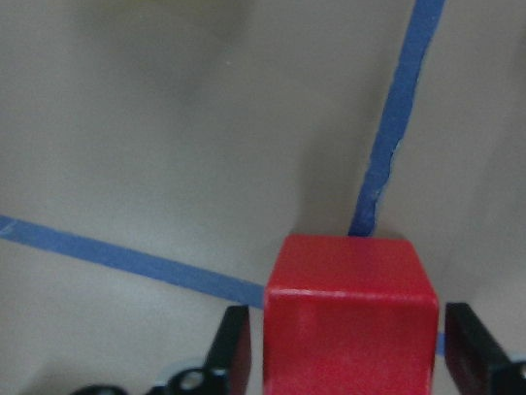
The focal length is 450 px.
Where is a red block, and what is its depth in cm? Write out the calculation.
Pixel: (350, 326)
Endpoints: (264, 314), (438, 314)
Size in pixels = 438 - 264 = 174 px
Actual size ~ 4.8 cm
Depth = focal length * actual size / size in pixels = 450 * 4.8 / 174 = 12.4 cm
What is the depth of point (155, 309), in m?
0.184
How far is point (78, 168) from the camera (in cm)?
17.6
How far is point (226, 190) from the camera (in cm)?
17.3
